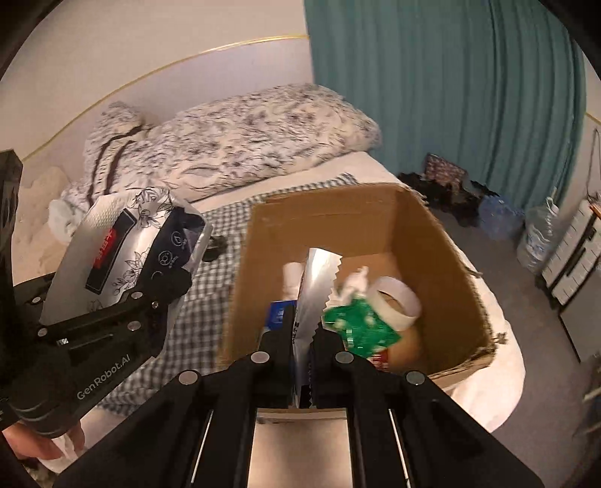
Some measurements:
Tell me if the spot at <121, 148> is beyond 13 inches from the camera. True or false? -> true
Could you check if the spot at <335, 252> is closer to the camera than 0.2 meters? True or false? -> false
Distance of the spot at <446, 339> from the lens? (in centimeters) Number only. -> 21.2
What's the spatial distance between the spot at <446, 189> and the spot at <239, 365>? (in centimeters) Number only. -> 186.6
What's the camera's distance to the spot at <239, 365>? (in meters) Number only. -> 0.072
